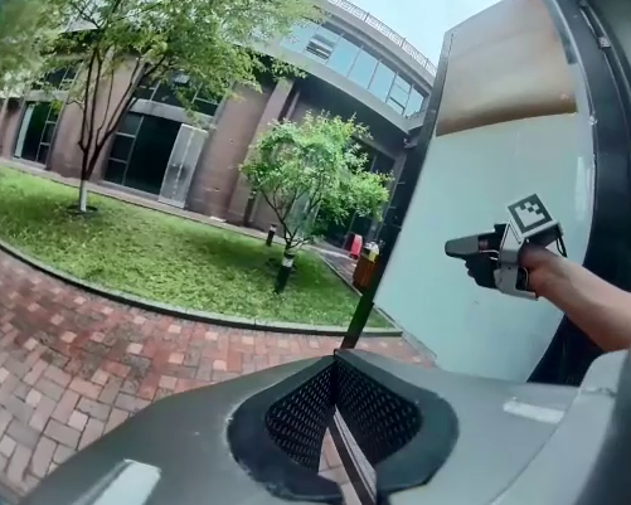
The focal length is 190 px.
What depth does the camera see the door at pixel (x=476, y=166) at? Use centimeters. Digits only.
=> 45.7
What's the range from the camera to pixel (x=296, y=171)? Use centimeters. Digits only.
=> 253.3
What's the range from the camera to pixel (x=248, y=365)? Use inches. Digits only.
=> 45.3
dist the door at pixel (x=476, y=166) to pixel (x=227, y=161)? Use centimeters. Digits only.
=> 646.5
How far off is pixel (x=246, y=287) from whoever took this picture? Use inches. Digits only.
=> 85.5
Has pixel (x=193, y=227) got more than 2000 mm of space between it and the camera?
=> Yes.
